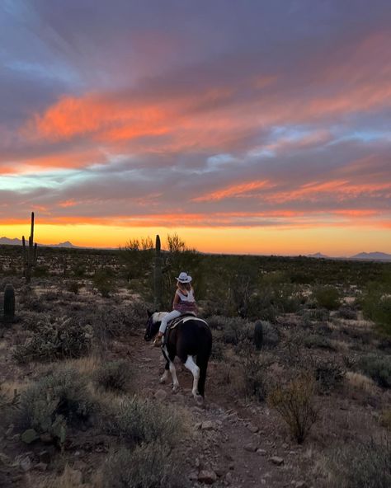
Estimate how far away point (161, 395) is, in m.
8.039
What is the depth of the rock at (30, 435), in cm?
535.2
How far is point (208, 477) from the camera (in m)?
5.086
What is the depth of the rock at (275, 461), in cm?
565.6
